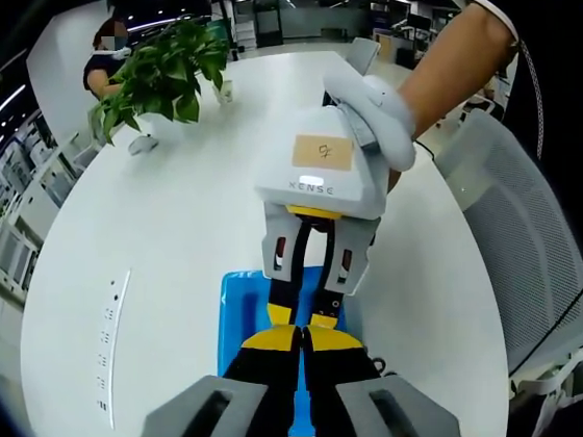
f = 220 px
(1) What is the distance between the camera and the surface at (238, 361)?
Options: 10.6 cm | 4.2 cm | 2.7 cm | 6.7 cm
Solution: 6.7 cm
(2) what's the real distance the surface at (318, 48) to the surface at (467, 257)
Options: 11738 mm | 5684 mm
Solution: 5684 mm
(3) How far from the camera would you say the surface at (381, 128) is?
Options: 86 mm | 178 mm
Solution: 86 mm
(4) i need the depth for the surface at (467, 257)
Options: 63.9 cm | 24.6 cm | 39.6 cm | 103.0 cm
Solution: 24.6 cm
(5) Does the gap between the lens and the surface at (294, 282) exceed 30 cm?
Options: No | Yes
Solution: No
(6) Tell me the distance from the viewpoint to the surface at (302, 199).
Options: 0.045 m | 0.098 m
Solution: 0.098 m
